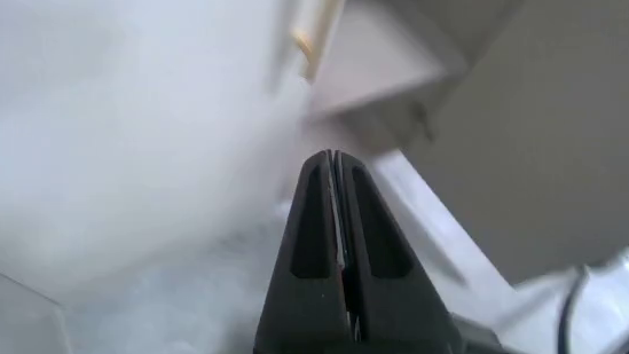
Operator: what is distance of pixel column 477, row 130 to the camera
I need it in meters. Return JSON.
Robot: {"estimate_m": 0.796}
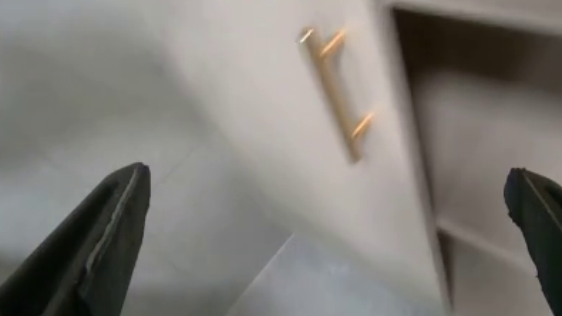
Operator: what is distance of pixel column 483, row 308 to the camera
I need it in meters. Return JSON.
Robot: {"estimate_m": 0.749}
